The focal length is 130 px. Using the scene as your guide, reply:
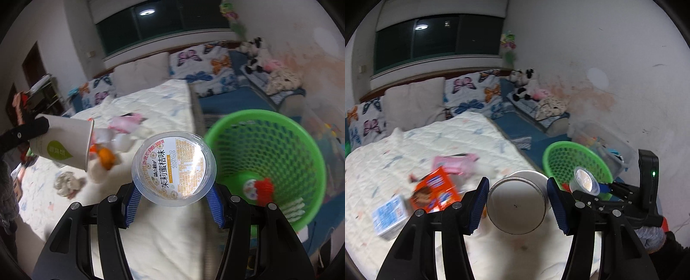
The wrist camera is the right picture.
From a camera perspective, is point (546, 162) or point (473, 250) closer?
point (473, 250)

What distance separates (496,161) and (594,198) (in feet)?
0.875

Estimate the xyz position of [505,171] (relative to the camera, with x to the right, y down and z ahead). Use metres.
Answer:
(-0.030, 0.063, 0.341)

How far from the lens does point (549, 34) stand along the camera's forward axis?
948 mm

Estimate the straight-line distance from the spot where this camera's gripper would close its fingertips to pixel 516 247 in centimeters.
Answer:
16.2

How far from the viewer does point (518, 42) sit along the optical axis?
4.342 ft

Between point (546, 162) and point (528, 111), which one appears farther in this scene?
point (528, 111)

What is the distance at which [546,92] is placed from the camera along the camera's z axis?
1.190 m

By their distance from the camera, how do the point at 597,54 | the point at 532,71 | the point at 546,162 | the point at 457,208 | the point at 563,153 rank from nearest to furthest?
the point at 457,208
the point at 546,162
the point at 563,153
the point at 597,54
the point at 532,71

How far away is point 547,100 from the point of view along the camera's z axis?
110.3 cm

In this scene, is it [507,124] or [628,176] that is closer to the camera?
[628,176]

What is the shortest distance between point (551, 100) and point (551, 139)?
354mm

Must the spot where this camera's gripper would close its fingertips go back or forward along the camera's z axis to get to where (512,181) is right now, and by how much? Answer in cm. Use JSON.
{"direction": "back", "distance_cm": 3.2}

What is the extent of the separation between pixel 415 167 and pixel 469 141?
0.196 meters

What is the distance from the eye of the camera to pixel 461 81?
0.966 metres

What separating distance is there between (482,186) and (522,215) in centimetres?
3.9

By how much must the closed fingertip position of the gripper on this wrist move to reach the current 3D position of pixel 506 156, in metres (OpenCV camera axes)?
(-0.031, -0.006, 0.258)

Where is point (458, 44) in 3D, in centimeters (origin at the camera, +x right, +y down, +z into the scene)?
(-84.1, -145.9, 133.3)

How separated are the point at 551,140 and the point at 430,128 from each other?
2.845ft

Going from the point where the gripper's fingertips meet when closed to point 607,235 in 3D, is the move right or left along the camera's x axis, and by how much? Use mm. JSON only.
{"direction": "right", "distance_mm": 52}

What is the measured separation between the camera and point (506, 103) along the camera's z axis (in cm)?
138.8

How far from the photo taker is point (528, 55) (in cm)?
127.7

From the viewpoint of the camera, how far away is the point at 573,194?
203 millimetres

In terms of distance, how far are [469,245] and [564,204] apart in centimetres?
21.2

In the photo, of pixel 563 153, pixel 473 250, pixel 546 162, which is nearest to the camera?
pixel 473 250

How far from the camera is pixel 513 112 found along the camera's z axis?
55.90 inches

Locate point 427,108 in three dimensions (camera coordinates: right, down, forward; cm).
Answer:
(-71.1, -30.5, 85.8)
